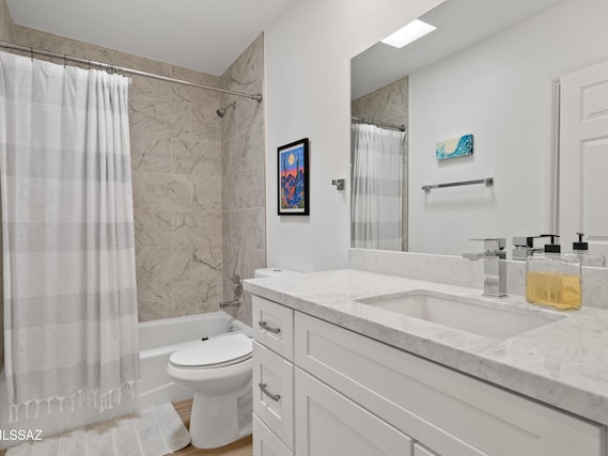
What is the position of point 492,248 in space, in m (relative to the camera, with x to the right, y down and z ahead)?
(0.57, 0.06, 1.03)

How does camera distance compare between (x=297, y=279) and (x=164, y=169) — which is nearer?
(x=297, y=279)

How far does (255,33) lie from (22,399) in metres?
2.72

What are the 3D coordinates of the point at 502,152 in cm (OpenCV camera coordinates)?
(64, -24, 109)

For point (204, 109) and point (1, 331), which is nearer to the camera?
point (1, 331)

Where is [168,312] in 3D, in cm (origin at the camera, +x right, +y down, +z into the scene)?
(-115, 72, 274)

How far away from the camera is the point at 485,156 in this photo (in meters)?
1.14

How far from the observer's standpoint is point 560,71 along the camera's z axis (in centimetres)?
96

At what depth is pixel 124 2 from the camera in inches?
78.4

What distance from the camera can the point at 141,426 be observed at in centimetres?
190

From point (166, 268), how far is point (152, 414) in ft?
3.68

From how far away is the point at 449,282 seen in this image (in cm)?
122

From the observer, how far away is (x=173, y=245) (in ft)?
9.18

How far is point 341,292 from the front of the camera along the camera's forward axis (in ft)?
3.59

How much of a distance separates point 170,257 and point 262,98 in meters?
1.52

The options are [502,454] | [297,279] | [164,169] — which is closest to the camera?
[502,454]

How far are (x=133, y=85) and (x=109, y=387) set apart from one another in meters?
2.22

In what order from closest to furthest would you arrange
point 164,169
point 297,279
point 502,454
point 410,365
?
1. point 502,454
2. point 410,365
3. point 297,279
4. point 164,169

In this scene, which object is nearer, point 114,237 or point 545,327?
point 545,327

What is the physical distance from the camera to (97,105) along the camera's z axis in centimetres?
202

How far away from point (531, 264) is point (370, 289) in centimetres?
46

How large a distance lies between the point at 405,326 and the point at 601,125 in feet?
2.44

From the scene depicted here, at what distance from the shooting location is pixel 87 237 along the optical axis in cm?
195
